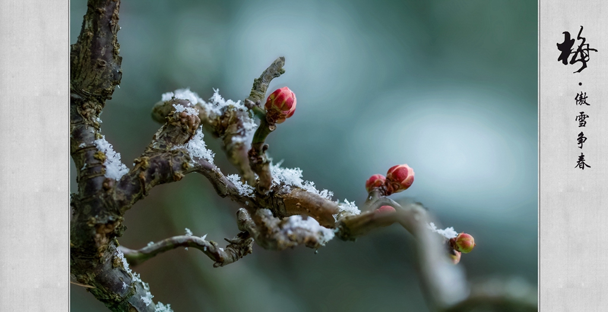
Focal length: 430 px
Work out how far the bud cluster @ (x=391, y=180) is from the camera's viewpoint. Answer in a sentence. The depth of the bud cluster @ (x=391, y=180) is 9.5 cm.
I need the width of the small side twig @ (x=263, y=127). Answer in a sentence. For the small side twig @ (x=263, y=127), the width is 0.4 cm.
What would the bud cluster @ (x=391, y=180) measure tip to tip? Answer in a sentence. The longest visible dimension of the bud cluster @ (x=391, y=180) is 1.1 cm.
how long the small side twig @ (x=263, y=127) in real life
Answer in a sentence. Physically, the small side twig @ (x=263, y=127) is about 2.6 cm in length.
